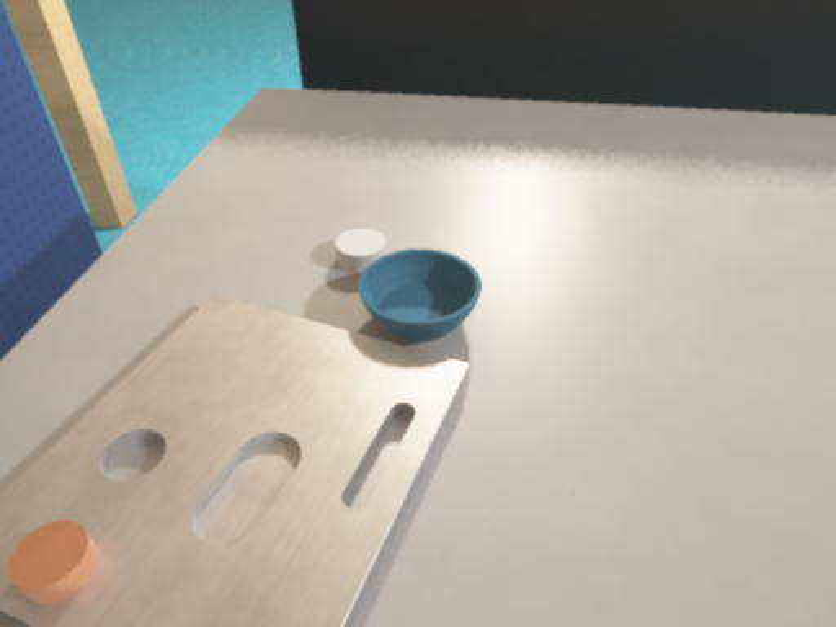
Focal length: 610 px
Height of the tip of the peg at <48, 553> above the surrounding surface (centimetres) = 1.3
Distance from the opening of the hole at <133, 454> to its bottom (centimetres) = 0.9
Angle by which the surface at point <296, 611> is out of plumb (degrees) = 90
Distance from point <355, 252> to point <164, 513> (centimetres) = 22.0
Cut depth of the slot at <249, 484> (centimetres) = 0.5
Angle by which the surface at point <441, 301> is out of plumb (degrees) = 90
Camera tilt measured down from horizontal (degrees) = 40
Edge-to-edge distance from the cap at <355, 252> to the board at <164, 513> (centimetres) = 7.2
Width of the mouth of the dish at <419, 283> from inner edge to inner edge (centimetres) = 7.2
